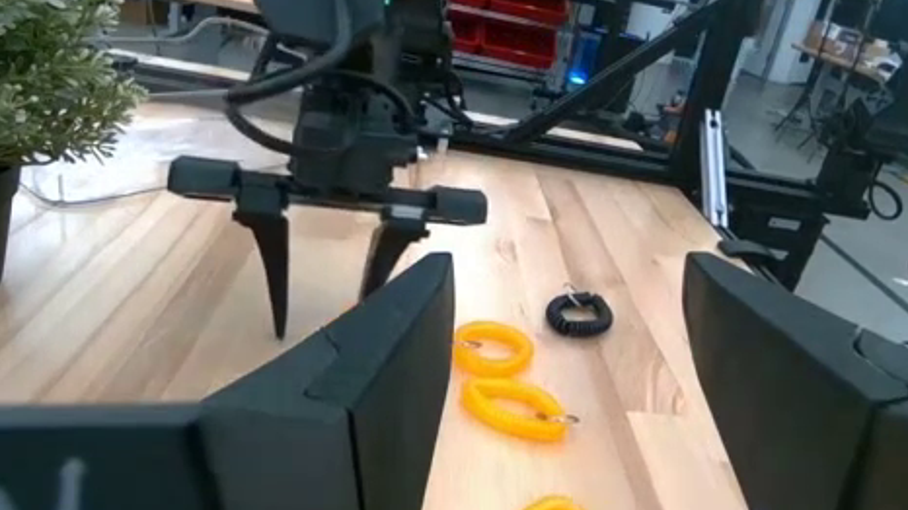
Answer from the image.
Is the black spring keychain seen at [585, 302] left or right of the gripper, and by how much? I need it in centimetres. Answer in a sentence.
The lateral shift required before the jaws line up with the black spring keychain seen at [585, 302] is 4.2 cm right.

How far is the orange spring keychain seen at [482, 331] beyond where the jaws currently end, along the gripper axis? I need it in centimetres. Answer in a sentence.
In the gripper's forward direction, the gap from the tips to the orange spring keychain seen at [482, 331] measures 26.4 cm.

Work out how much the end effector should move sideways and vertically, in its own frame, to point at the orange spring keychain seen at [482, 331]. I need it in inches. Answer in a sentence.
To line the gripper up with the orange spring keychain seen at [482, 331] in its own frame, it should move 1.3 in left and 7.4 in down.

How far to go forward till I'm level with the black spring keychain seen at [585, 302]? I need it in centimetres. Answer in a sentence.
Moving straight along its axis, the tool tip reaches the level of the black spring keychain seen at [585, 302] after 32.1 cm.

